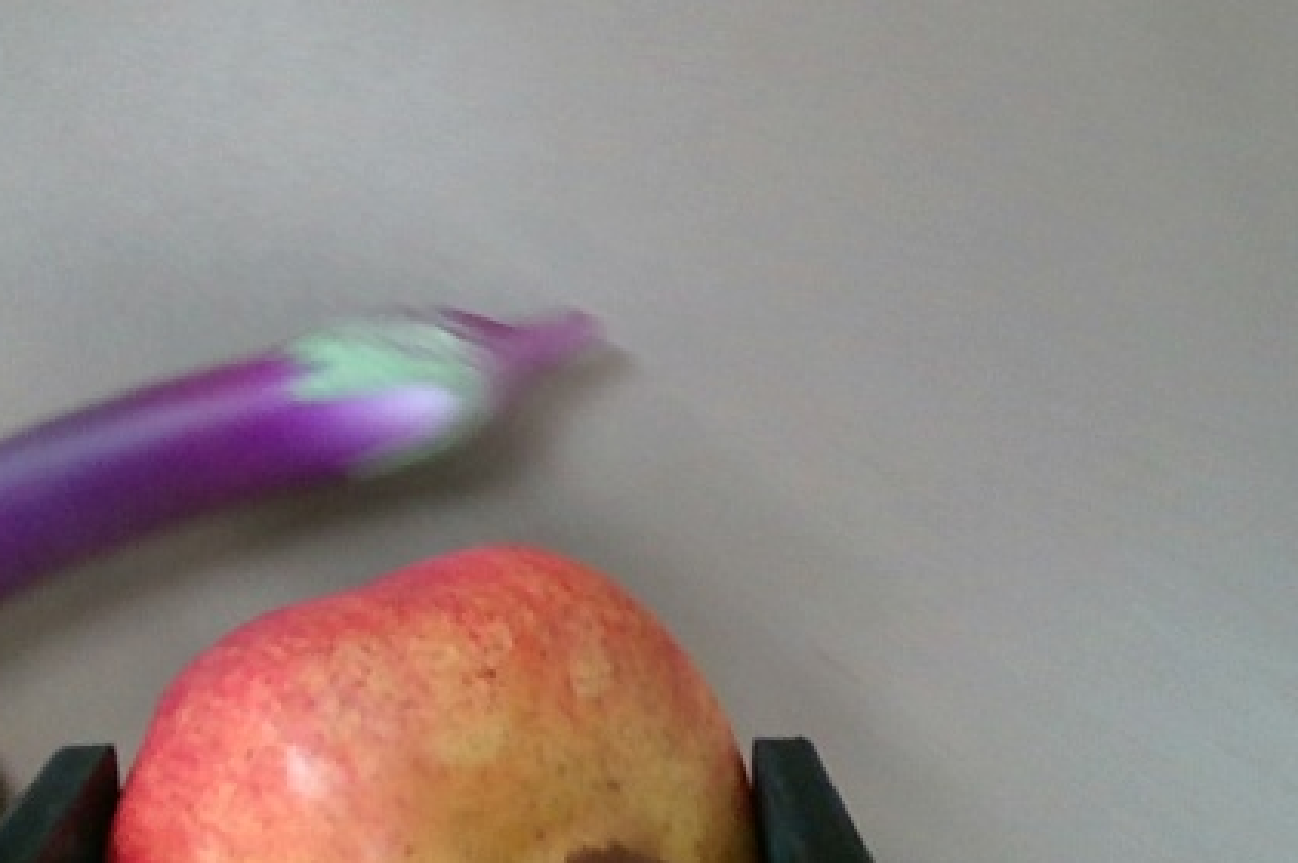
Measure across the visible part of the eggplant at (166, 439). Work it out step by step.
Physical size ≈ 3.6 cm
Edge pixels: (145, 385), (197, 517)
Apparent size = √((197 − 145)² + (517 − 385)²) = 142 px
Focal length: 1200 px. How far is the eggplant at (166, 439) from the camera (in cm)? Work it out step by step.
Depth = focal length × physical size ÷ apparent size = 1200 × 3.6 ÷ 142 = 30.4 cm
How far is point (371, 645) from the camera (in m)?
0.13
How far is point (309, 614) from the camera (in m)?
0.14
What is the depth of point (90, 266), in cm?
36.4
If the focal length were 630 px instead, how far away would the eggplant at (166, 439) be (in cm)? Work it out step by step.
Depth = focal length × physical size ÷ apparent size = 630 × 3.6 ÷ 142 = 16.0 cm
